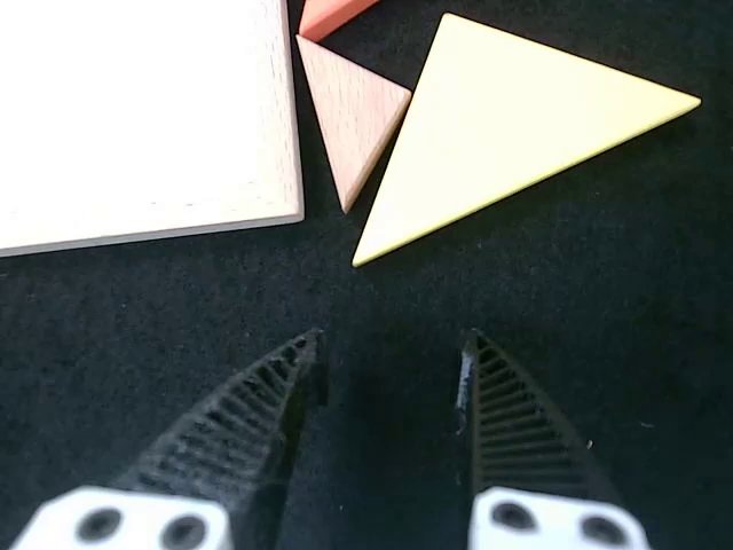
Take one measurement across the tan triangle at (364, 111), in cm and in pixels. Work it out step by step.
Physical size ≈ 2.4 cm
Endpoints: (319, 124), (409, 100)
Size in the image = sqrt((409 - 319)^2 + (124 - 100)^2) = 93 px
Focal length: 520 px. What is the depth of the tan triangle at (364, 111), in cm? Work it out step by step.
Distance from the camera = focal length * physical size / size in the image = 520 * 2.4 / 93 = 13.4 cm
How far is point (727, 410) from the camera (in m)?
0.127
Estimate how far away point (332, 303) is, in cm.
13.4
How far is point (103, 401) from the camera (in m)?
0.135
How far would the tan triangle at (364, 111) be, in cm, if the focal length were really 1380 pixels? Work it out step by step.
Distance from the camera = focal length * physical size / size in the image = 1380 * 2.4 / 93 = 35.6 cm
